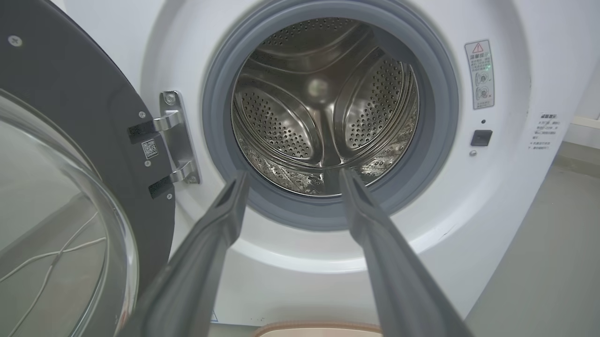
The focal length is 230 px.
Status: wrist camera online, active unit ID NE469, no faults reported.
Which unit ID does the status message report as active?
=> The active unit ID is NE469.
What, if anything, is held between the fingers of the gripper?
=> The gripper is not holding anything between its fingers.
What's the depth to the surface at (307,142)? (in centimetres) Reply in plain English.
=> Close to 73.9cm.
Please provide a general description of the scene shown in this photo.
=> The photo shows a white front-loading washing machine with its round door swung open to the left, revealing a metal drum that appears to be empty. Two dark grey gripper fingers extend from the bottom of the view towards the opening. A grey floor is visible to the right, and part of a pale, peach-coloured object can be seen at the bottom edge.
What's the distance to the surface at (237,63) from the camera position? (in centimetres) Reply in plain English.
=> Around 28.6cm.
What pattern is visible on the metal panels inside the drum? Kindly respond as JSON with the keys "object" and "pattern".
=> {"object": "metal drum panels", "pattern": "many small round holes"}
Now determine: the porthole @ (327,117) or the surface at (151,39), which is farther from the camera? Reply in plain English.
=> The porthole @ (327,117) is the more distant one.
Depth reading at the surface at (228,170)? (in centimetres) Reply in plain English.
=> Roughly 35.8cm.
